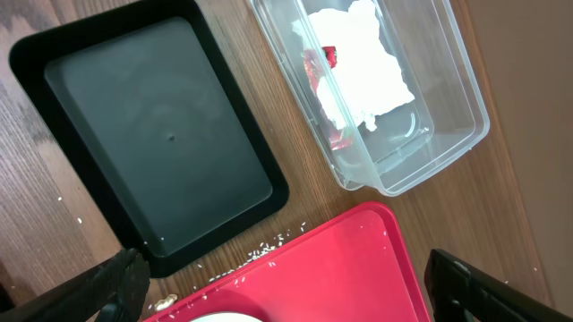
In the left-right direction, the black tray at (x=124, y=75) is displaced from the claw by 185 millimetres left.
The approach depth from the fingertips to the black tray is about 267 millimetres.
